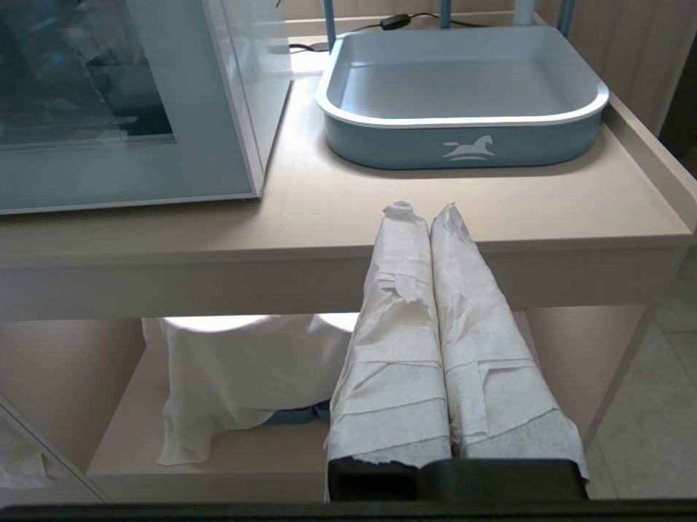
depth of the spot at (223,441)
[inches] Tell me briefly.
Roughly 33.0 in.
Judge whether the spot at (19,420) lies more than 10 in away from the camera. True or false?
true
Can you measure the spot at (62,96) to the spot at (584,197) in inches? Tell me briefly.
Roughly 19.6 in.
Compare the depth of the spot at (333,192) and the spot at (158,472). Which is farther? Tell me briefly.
Farther: the spot at (158,472)
